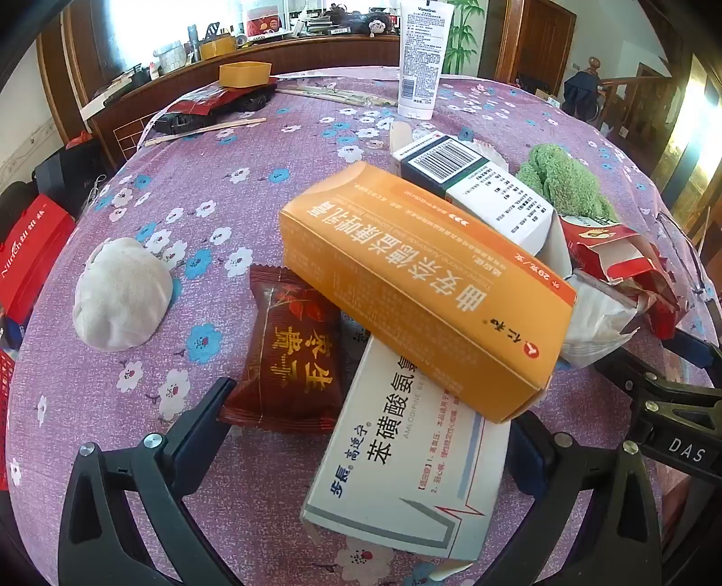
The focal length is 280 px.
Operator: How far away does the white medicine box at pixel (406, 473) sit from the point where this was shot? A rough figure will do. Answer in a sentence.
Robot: That's 6cm.
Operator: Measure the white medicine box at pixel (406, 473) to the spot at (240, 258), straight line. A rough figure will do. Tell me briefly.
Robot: approx 14cm
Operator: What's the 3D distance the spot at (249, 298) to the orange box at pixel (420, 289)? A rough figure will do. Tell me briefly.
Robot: Best guess: 10cm.
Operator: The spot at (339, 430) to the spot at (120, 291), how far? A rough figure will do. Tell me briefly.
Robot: roughly 12cm
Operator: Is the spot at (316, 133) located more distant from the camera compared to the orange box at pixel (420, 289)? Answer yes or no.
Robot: Yes
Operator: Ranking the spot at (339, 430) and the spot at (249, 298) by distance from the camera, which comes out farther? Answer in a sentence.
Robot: It would be the spot at (249, 298).
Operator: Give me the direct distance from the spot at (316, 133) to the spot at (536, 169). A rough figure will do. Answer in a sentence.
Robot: That's roughly 21cm.
